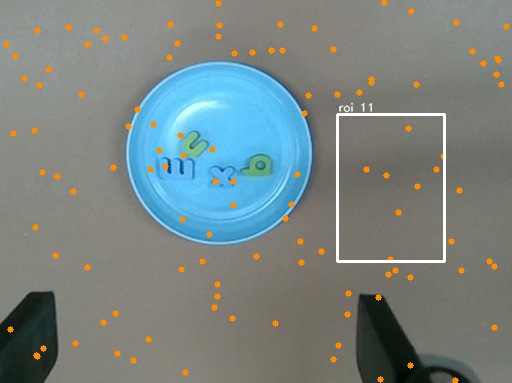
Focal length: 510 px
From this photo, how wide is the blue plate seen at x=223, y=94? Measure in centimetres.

The blue plate seen at x=223, y=94: about 20.1cm.

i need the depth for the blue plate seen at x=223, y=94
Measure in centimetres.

Roughly 56.2cm.

